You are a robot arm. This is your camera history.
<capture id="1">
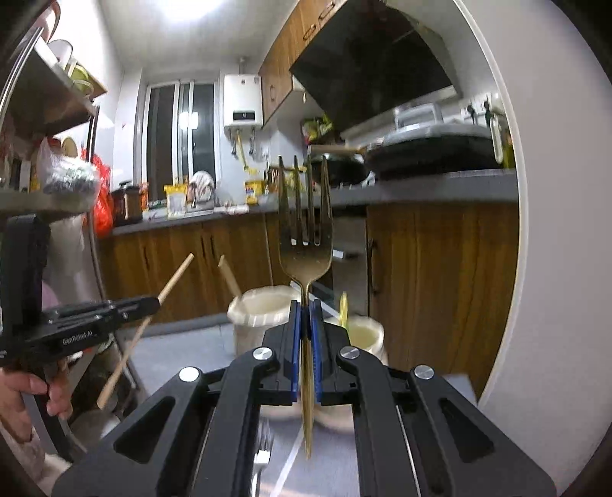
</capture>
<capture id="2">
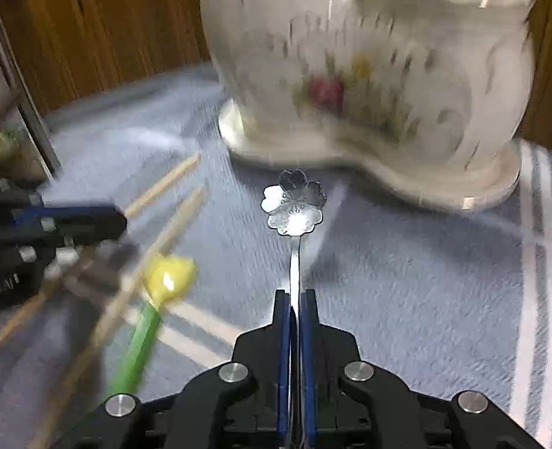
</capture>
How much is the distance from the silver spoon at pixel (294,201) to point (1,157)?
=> ~1.003 m
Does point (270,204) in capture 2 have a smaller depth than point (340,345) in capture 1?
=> No
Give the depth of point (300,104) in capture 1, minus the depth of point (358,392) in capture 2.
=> 1.394 m
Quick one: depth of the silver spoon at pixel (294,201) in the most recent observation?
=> ~0.150 m
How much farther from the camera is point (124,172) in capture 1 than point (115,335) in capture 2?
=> 1.250 m
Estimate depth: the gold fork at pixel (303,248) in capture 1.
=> ~0.133 m
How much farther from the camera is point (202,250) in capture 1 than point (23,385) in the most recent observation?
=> 1.291 m
